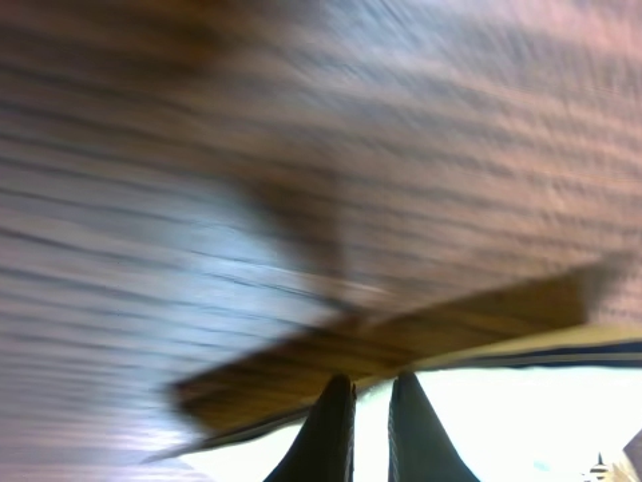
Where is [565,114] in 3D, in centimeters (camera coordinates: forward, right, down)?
(8.3, 4.9, -2.6)

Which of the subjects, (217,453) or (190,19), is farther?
(217,453)

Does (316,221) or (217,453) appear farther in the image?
(217,453)

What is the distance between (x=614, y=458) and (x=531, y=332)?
0.106 m

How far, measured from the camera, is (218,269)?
95 millimetres

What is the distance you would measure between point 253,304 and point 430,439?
5.2 centimetres

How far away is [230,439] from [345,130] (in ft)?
0.317

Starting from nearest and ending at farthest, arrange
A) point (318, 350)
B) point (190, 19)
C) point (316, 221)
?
point (190, 19)
point (316, 221)
point (318, 350)

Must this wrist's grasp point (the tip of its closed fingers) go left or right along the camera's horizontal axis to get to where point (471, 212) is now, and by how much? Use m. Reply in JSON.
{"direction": "right", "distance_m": 0.025}

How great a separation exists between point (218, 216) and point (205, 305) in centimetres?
2.4

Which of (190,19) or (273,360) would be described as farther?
(273,360)

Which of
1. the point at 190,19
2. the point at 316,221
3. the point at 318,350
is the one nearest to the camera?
the point at 190,19

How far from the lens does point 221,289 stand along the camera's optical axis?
9.8 centimetres

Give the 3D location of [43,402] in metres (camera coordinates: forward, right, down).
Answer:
(0.112, -0.067, 0.039)

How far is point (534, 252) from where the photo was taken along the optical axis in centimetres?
10.3

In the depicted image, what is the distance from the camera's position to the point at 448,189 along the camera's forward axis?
0.296 feet

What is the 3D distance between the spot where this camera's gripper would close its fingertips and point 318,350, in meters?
0.022

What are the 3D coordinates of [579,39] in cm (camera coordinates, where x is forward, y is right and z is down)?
(7.5, 4.7, -3.7)

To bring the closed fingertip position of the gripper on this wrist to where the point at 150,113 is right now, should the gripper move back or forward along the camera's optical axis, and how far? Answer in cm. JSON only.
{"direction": "back", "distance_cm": 2.0}

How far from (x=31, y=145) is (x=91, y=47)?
20mm

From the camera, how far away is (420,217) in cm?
9.3

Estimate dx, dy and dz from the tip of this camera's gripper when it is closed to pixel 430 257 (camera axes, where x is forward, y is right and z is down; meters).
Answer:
(0.006, 0.017, -0.030)

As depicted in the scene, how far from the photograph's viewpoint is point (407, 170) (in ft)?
0.284

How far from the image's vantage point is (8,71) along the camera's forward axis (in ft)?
0.229

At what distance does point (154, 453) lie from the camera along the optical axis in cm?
13.1

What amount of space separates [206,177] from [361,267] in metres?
0.039

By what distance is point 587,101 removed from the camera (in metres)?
0.082
